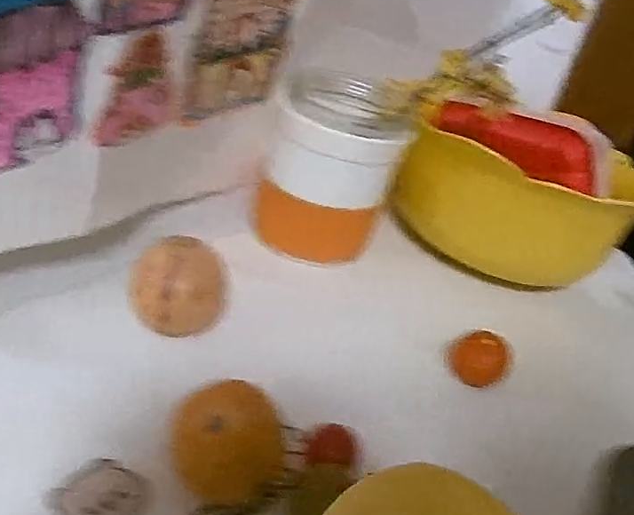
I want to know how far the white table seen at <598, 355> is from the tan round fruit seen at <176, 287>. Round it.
My estimate is 28 centimeters.

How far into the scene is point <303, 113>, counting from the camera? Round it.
I'd estimate 37 centimeters.

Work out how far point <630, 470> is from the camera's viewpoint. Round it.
Roughly 30 centimeters from the viewpoint.

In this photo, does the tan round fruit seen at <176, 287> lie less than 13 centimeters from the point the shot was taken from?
no

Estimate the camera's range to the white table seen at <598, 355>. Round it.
It's about 41 centimeters away.

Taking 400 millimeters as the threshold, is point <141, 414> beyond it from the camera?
no

